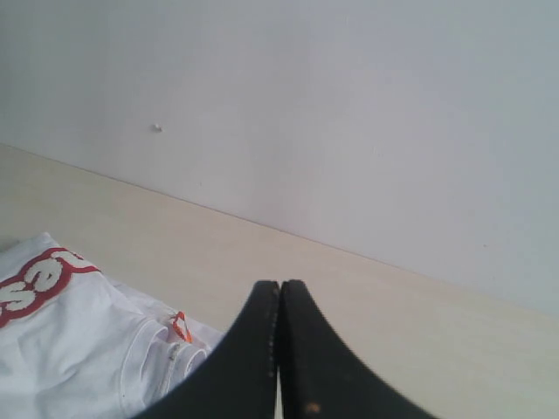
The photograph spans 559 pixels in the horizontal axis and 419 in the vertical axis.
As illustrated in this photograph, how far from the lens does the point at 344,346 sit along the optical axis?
8.3 cm

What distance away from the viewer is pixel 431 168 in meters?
0.582

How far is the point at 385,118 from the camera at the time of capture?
574 millimetres

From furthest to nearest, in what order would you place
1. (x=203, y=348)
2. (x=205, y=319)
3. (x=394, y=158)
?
1. (x=394, y=158)
2. (x=205, y=319)
3. (x=203, y=348)

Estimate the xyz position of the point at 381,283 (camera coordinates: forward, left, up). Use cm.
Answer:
(63.9, -15.2, -13.4)

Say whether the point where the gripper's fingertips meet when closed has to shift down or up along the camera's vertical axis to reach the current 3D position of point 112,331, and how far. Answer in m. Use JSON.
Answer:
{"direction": "down", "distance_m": 0.116}

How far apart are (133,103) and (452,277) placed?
57.9 centimetres

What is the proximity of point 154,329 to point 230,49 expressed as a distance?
38.7 cm

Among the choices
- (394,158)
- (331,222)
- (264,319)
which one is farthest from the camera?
(331,222)

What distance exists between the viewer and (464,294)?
643 millimetres

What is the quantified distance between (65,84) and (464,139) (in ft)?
2.156

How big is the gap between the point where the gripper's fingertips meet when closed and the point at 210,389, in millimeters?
53

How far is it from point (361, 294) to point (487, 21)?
1.234ft

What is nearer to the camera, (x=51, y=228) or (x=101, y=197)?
(x=51, y=228)

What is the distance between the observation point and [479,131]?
21.22 inches

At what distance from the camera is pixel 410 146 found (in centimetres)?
57.8

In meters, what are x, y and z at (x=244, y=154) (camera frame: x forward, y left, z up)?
(0.682, 0.053, 0.060)

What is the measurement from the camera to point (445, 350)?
540 millimetres

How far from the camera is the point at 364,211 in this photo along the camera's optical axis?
2.131ft

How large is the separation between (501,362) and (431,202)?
0.217 metres

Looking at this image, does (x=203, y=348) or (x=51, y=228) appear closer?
(x=203, y=348)

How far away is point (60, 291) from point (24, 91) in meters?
0.496

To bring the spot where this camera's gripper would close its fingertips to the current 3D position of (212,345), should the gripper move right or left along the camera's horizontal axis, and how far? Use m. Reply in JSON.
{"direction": "left", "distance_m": 0.073}

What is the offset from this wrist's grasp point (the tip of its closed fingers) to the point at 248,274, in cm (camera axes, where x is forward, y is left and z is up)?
(49.2, 4.2, -8.5)

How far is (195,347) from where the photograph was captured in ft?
1.428

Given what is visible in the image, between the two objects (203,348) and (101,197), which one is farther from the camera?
(101,197)

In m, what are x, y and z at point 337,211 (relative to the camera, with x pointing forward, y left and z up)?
(0.667, -0.092, -0.030)
